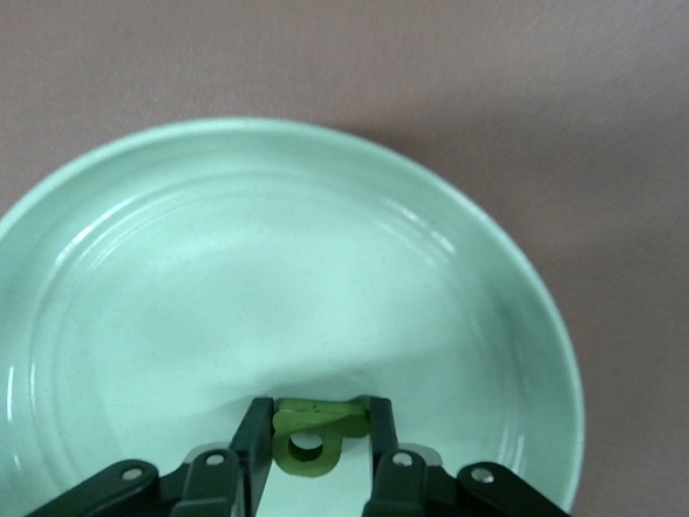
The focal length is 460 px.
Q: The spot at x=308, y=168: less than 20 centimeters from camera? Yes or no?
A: yes
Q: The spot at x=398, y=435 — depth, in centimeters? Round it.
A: 16 centimeters
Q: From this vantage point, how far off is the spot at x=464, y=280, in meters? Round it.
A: 0.14 meters
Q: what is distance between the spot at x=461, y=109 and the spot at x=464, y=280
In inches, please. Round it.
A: 2 inches
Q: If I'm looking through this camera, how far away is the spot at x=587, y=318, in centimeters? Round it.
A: 15 centimeters
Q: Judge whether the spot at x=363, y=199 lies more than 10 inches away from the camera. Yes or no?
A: no
